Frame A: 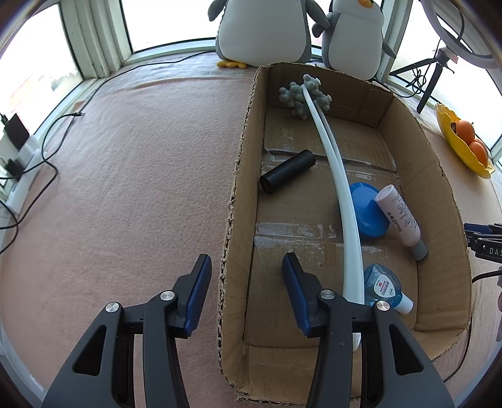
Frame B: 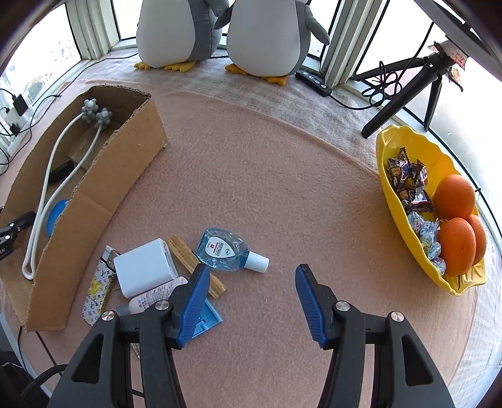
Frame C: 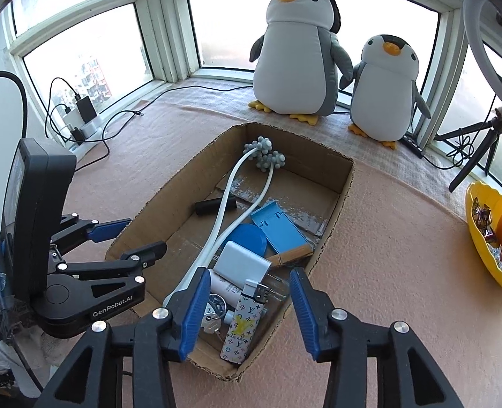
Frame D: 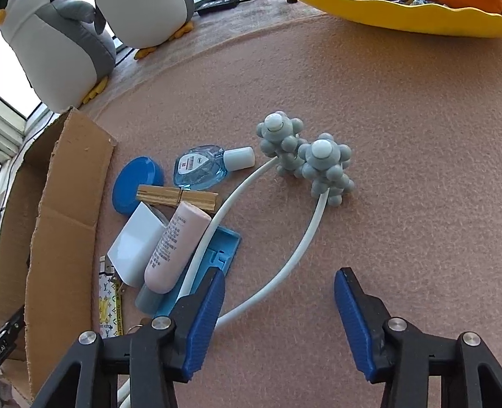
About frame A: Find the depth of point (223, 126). Point (223, 126) has a depth from the camera of 0.196 m.
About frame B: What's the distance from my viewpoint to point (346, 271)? The distance from the camera to point (346, 271) comes out to 0.160 m.
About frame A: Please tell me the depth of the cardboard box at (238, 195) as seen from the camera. The cardboard box at (238, 195) is at a depth of 0.092 m.
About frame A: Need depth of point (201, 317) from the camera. Relative to the camera, point (201, 317) sits at a depth of 0.114 m.
